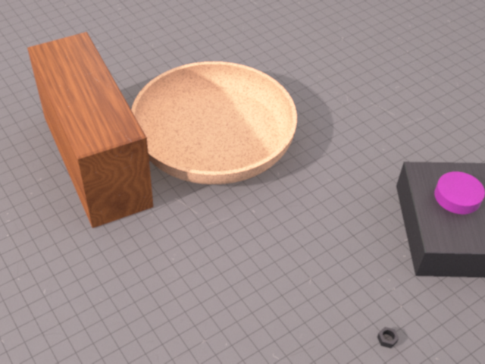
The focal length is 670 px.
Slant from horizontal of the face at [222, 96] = 0 deg
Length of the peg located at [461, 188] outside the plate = 8 millimetres
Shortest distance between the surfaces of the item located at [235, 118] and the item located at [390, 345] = 126 millimetres
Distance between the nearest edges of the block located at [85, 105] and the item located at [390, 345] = 159 millimetres
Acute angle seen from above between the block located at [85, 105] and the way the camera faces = 29 deg
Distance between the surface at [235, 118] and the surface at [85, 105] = 124 millimetres
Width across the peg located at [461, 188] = 27 millimetres
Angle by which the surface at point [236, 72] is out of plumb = 8 deg
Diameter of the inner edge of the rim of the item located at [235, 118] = 109 millimetres
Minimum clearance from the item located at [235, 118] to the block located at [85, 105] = 6 millimetres
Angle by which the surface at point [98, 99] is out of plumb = 90 deg
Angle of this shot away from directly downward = 42 deg
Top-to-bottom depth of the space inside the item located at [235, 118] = 17 millimetres
